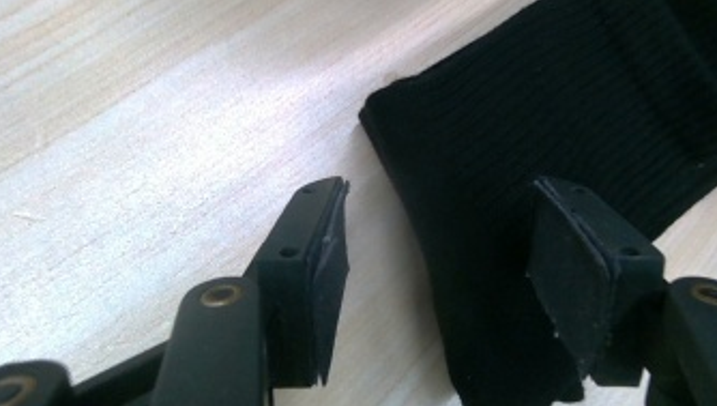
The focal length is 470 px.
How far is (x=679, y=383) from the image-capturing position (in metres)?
0.062

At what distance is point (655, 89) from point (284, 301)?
0.131 m

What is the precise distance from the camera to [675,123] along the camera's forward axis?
0.135m

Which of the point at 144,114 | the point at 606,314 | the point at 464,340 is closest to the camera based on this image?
the point at 606,314

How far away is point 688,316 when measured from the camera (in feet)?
0.194

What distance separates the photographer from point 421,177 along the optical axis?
114 millimetres

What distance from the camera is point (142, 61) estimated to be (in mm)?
128

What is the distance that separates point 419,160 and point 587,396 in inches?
3.61

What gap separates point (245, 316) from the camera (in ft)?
0.215

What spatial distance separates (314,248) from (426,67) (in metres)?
0.090

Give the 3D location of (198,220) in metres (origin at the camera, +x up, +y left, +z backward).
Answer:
(-0.004, 0.041, -0.125)

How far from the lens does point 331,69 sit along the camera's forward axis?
5.47 inches

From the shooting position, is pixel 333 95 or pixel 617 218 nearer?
pixel 617 218

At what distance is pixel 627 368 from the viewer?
0.237 ft

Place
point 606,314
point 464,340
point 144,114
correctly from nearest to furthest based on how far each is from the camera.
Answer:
point 606,314 → point 464,340 → point 144,114

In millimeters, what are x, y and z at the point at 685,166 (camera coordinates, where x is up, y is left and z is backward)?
(11, -101, -134)

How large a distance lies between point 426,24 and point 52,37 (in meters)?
0.105

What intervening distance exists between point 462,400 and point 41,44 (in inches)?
5.34

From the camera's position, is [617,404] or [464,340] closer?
[464,340]

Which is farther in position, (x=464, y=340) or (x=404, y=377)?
(x=404, y=377)

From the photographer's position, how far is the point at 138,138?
12.5 cm

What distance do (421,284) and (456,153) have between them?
0.042 meters

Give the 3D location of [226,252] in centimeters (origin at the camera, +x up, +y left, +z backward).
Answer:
(-1.3, 3.4, -12.5)
